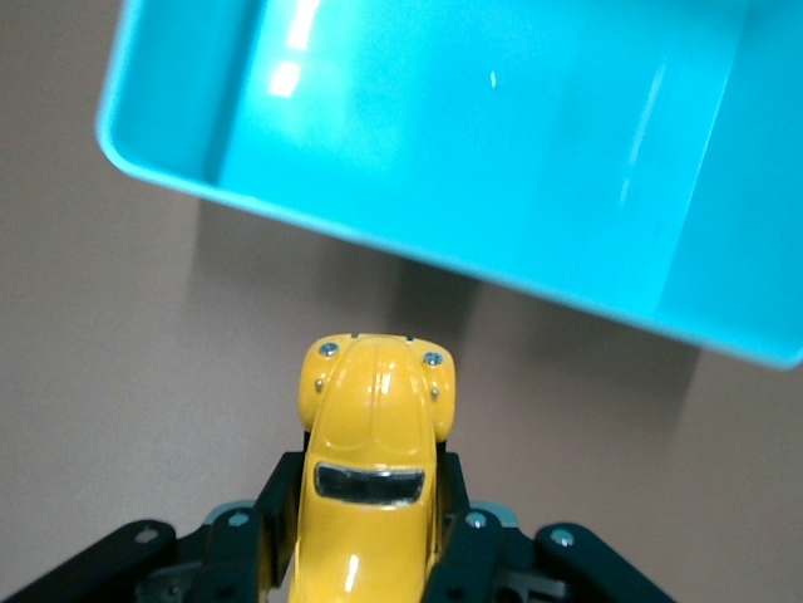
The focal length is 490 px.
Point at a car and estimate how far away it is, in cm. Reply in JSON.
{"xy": [374, 392], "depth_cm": 13.8}
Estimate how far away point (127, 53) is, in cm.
16.0
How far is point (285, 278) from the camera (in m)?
0.292
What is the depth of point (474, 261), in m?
0.311
